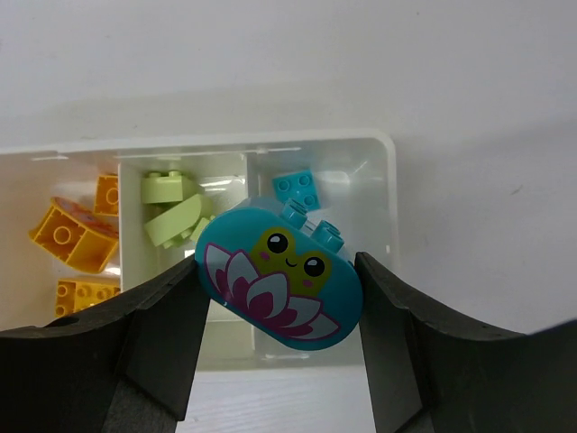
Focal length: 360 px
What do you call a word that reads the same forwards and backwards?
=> A palindrome
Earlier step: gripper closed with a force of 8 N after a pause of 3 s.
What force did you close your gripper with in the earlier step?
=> I closed my gripper with a force of 8 N.
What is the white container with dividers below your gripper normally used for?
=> It is used to hold small items and keep them sorted.
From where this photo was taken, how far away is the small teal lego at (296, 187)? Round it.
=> 27 cm.
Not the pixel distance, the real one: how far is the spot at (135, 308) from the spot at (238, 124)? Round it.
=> 24 cm.
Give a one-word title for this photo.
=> Bricks
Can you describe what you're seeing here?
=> My black gripper is holding a teal toy brick with a smiling face and a pink flower above white compartments of orange, green and teal toy bricks.
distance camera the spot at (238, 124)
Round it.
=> 30 cm.
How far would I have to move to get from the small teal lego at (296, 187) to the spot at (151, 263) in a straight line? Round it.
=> 12 cm.
